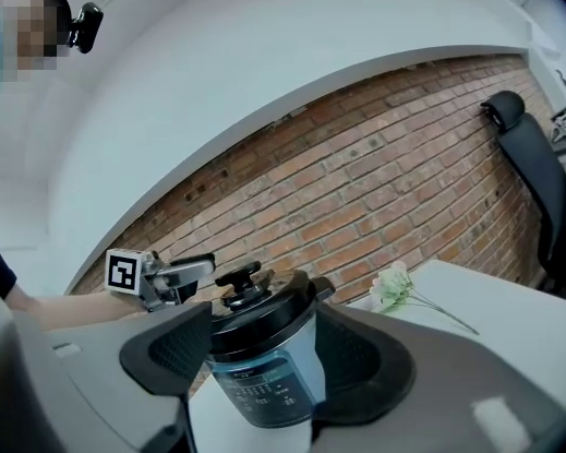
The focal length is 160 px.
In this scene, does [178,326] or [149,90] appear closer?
[178,326]

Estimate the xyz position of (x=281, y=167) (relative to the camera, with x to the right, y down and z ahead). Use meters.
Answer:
(-0.001, -0.208, 0.565)

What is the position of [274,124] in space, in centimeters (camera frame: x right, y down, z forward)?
(-2.5, -38.4, 56.6)

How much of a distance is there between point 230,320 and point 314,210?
430 mm

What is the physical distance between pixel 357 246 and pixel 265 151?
46.1 centimetres

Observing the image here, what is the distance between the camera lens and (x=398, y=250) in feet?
1.663

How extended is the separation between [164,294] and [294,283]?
222 mm

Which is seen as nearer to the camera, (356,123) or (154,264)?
(154,264)

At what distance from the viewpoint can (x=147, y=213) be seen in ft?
2.174

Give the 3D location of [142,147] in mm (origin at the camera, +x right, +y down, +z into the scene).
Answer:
(-575, -333, 498)

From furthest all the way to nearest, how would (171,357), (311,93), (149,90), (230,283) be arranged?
(149,90), (311,93), (230,283), (171,357)

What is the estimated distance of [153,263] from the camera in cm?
23.4

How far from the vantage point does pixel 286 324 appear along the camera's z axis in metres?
0.202

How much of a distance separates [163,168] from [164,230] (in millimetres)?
311

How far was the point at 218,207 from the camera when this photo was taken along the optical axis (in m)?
0.602

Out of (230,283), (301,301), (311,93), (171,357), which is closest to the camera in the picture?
(171,357)

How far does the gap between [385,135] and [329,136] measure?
0.205 meters

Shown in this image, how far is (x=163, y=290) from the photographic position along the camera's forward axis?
220mm

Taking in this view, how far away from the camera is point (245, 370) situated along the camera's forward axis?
16.2 cm

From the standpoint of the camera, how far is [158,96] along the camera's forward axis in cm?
49.0

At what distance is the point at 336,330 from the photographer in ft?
0.261

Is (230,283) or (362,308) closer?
(230,283)

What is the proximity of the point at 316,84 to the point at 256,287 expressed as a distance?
597mm
